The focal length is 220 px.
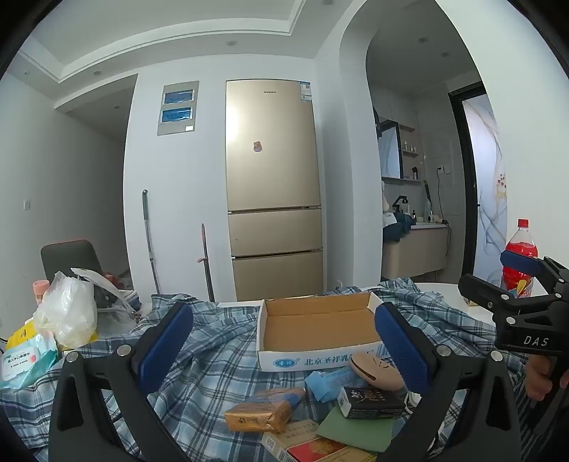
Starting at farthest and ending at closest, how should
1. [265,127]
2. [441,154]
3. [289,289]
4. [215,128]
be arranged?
[441,154] > [215,128] > [289,289] > [265,127]

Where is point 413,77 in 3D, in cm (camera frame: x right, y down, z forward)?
(131.0, -165.4, 146.8)

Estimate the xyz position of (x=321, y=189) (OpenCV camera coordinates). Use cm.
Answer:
(30.4, -41.6, 175.9)

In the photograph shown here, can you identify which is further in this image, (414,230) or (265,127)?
(414,230)

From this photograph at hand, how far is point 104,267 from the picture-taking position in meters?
2.404

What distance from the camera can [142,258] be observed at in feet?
4.951

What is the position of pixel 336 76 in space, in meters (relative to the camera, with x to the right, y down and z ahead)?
(0.394, -1.231, 1.271)

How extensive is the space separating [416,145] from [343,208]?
4.347ft

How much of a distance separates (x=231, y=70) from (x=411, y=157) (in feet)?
6.393

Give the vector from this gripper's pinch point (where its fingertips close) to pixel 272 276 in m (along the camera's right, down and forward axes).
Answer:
(-0.069, 0.173, 1.093)

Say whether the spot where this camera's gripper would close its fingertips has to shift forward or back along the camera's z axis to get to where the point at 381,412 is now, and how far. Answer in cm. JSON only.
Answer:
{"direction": "forward", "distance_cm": 2.0}

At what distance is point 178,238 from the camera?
5.119ft

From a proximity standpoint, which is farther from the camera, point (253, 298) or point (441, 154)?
point (441, 154)

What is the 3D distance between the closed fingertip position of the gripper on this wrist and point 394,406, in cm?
17.4

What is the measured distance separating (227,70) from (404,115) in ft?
5.993

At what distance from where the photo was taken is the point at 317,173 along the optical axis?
1.203 m

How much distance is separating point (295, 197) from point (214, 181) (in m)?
0.733

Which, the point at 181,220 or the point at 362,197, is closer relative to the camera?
the point at 362,197

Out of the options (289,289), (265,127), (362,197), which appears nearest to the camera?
(265,127)

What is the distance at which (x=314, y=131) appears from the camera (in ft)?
3.832

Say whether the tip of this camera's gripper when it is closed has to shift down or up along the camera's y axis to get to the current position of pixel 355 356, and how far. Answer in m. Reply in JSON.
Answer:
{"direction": "down", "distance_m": 0.111}

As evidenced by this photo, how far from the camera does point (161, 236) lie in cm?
152.9

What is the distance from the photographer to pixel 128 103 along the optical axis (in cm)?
176.9

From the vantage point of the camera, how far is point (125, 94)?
155.8 cm

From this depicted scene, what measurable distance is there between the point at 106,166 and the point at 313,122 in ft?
10.792

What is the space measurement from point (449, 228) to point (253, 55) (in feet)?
7.813

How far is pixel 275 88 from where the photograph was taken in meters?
1.085
